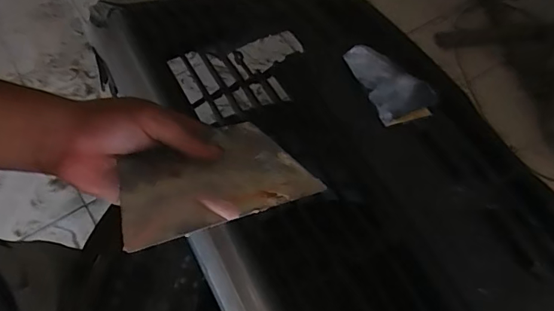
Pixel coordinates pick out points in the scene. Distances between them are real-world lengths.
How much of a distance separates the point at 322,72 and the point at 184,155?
298 millimetres

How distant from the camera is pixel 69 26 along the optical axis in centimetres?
162.6

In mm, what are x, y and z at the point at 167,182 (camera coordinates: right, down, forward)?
(-77, 19, 329)

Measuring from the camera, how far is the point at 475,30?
1.568m

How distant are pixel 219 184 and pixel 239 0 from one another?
0.469 metres

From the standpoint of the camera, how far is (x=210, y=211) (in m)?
0.310

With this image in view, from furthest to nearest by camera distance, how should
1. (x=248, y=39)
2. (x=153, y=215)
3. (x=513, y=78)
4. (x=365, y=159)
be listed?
(x=513, y=78)
(x=248, y=39)
(x=365, y=159)
(x=153, y=215)

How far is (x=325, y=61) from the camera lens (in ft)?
1.957

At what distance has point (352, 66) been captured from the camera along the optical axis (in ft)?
1.885

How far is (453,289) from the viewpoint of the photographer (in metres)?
0.461

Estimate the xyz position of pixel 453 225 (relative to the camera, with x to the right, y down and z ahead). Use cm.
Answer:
(18.8, 7.5, 49.6)

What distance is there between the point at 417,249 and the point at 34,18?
64.60 inches

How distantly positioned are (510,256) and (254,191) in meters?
0.305

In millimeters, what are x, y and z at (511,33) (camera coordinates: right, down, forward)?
(763, -396, 1514)

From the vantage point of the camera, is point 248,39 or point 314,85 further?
point 248,39

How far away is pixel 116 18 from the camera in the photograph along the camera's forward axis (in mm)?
672

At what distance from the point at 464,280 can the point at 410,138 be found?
0.167 meters

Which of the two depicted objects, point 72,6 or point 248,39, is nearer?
point 248,39

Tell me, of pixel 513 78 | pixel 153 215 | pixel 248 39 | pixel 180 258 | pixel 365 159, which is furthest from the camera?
pixel 513 78

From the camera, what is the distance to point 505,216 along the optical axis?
19.65 inches

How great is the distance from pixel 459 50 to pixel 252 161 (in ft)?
4.782

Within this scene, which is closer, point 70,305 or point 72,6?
point 70,305

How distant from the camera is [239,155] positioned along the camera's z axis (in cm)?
35.9
